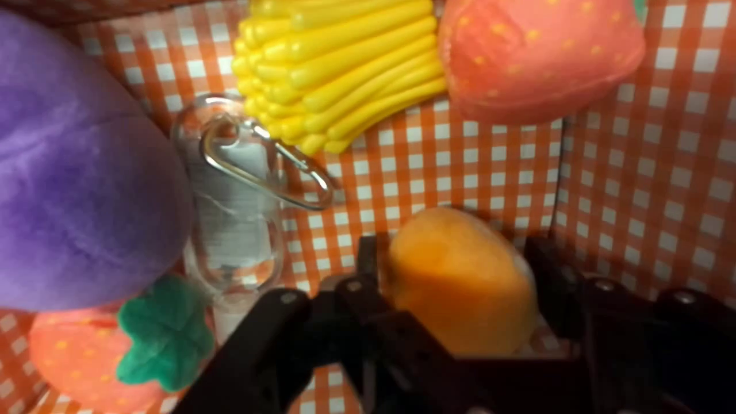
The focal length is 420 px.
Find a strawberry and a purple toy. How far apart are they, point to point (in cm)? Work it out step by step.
Strawberry: at (540, 57), depth ≈ 10.9 cm
Purple toy: at (87, 173), depth ≈ 11.7 cm
Gap across the image ≈ 12.6 cm
Depth gap = 11.7 - 10.9 = 0.8 cm
Straight-line distance = √(gap across the image² + depth gap²) = √(12.6² + 0.8²) = 12.6 cm
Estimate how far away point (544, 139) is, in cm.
16.4
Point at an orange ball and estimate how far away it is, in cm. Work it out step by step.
Position in the image: (460, 287)
Edge pixels: (399, 230), (530, 337)
Size in pixels = √((530 - 399)² + (337 - 230)²) = 169 px
Real size ≈ 5.7 cm
Distance = focal length · real size / size in pixels = 420 · 5.7 / 169 = 14.2 cm
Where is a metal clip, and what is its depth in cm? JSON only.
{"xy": [241, 177], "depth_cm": 15.3}
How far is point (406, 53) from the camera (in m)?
0.128
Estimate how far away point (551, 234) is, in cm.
18.2
